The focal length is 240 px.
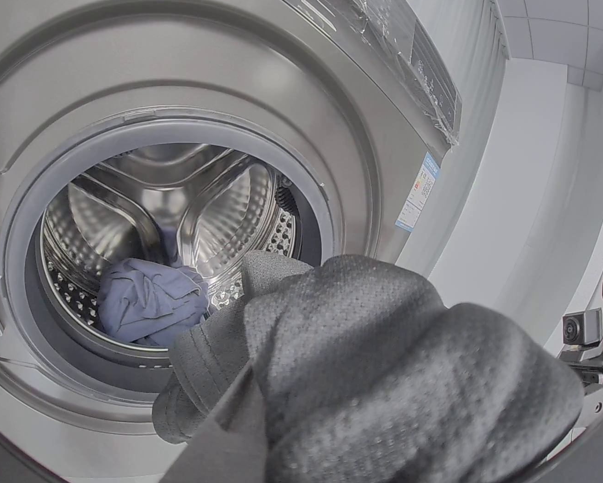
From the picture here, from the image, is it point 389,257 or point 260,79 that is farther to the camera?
point 389,257

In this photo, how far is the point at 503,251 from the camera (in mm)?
1655

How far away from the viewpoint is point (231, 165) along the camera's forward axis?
452 millimetres

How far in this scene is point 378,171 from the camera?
10.00 inches

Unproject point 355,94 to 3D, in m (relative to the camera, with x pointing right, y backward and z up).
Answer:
(0.050, -0.188, 0.129)

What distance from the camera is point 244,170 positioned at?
0.489 m

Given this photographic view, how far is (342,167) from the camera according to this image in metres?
0.232

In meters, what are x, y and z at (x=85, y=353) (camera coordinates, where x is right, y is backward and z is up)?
(-0.236, -0.194, -0.131)

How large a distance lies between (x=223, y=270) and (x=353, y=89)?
48.7 cm

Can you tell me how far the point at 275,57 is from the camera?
0.474 feet

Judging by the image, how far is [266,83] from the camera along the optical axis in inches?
6.01

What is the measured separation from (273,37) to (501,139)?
8.504 feet

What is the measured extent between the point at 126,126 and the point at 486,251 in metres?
2.342

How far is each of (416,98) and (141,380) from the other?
1.525 ft

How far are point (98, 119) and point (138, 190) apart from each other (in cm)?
31.1

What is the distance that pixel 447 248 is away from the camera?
1956 mm

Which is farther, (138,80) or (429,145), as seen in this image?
(429,145)

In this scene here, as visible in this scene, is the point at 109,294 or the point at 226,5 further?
the point at 109,294

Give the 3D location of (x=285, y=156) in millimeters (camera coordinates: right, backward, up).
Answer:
(-13, -183, 68)

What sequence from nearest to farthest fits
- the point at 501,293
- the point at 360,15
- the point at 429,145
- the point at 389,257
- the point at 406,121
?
the point at 360,15 < the point at 406,121 < the point at 429,145 < the point at 389,257 < the point at 501,293

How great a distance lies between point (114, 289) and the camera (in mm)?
308

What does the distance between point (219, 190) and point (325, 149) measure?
0.313 metres

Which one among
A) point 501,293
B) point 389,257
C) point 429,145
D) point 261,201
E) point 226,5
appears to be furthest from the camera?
point 501,293
